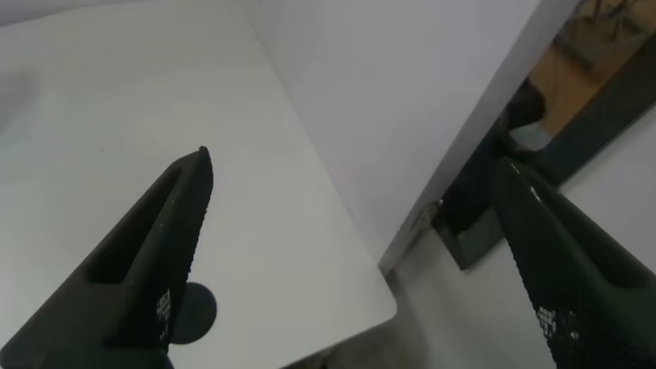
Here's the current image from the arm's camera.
| the spot at <304, 362> camera range | 37.6cm |
| point-to-point distance the spot at <420, 281>–the wall panel near <420, 73> | 22.6cm |
| which nearer the wall panel near <420, 73> or the spot at <458, 362> | the wall panel near <420, 73> |
| the spot at <428, 234> camera range | 38.2cm |
| distance between the spot at <304, 362> and the spot at <352, 237> | 13.8cm |
| foreground pick, the spot at <465, 329> vs the spot at <352, 237> | the spot at <465, 329> |
| the spot at <340, 256> observed depth | 41.9cm |
| distance from camera to the spot at <420, 281> | 41.0cm |
